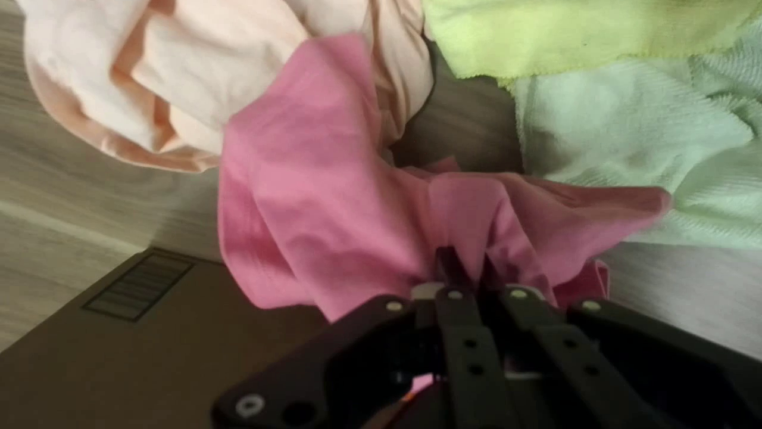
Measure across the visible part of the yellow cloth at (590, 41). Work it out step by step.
Physical size ~ 14.6 cm
Opposite edges: (437, 41), (733, 41)
Apparent size = 733 - 437 = 296 px
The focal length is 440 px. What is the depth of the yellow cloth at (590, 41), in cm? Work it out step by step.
Depth = focal length * physical size / apparent size = 440 * 14.6 / 296 = 21.7 cm
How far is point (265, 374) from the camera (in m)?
0.094
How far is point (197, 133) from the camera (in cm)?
26.4
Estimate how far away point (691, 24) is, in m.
0.211
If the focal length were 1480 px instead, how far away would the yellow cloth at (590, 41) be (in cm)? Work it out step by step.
Depth = focal length * physical size / apparent size = 1480 * 14.6 / 296 = 73.0 cm
